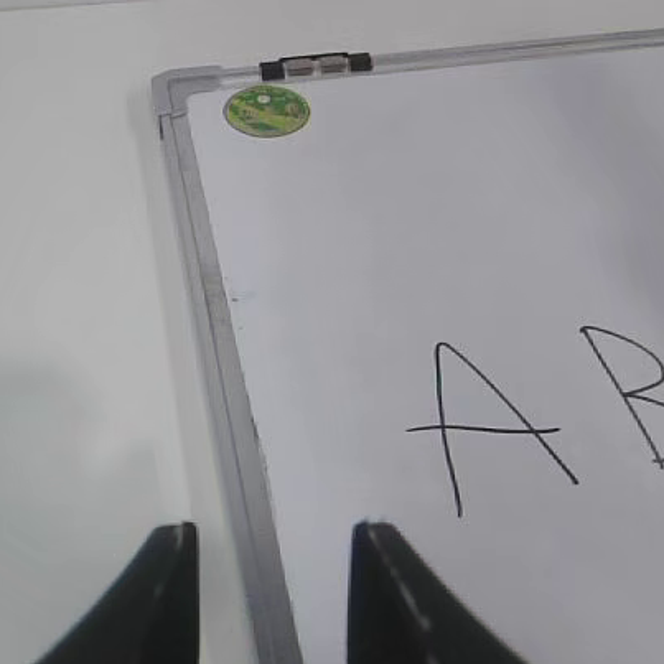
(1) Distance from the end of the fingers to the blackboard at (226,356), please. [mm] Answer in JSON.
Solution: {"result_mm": 282}
